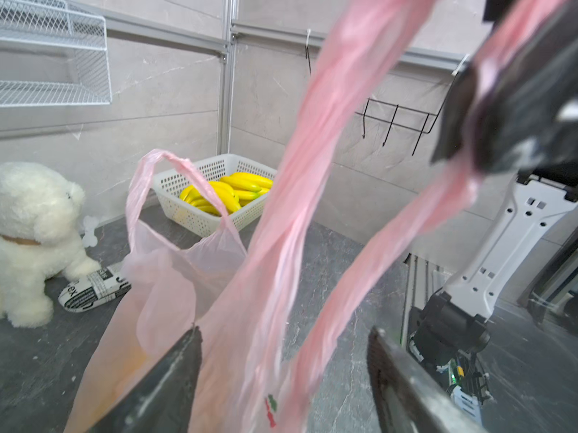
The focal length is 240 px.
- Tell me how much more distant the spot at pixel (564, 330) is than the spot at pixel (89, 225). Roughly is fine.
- 6 inches
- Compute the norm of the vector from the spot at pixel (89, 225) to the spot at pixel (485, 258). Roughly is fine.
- 26 inches
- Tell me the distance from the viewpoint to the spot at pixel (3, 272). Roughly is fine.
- 14 inches
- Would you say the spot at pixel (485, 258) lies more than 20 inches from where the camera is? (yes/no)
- No
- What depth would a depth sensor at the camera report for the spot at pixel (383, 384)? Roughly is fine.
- 3 inches
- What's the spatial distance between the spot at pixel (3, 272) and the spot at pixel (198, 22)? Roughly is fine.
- 27 inches
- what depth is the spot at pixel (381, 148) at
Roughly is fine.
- 27 inches
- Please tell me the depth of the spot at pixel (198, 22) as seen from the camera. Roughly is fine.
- 26 inches
